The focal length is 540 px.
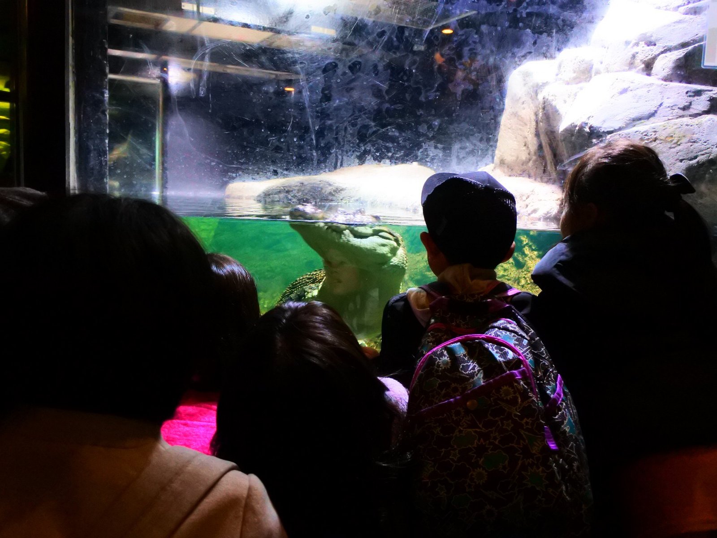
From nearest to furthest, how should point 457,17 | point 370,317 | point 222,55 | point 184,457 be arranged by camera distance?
point 184,457 < point 222,55 < point 457,17 < point 370,317

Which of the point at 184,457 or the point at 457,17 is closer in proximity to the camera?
the point at 184,457

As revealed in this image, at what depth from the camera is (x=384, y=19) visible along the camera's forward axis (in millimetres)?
2533

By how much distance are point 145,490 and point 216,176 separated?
6.03 ft

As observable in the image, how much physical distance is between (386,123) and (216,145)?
0.82m

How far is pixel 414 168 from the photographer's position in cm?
274

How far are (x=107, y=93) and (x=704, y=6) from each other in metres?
3.20

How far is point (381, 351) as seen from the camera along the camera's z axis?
1.66 m

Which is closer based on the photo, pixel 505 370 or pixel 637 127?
pixel 505 370

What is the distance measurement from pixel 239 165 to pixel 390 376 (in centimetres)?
129

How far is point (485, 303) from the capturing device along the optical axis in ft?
4.55

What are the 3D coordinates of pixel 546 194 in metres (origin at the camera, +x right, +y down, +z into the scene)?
(1.10, -0.43, 3.13)

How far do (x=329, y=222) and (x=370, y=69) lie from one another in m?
0.78

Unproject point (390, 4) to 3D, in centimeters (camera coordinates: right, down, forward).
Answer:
(15, -124, 252)

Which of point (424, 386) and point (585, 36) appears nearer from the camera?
point (424, 386)

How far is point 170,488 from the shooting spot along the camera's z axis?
718 millimetres

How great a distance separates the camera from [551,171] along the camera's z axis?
3.12m

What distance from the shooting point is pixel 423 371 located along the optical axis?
1.24 m

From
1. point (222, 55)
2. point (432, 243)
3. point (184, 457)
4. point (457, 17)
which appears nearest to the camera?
point (184, 457)

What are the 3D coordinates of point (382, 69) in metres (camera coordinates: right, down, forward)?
(0.12, -0.95, 2.56)

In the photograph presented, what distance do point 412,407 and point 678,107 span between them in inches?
111

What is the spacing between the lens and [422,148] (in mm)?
2713

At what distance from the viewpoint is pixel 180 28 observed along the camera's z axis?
2.16 m
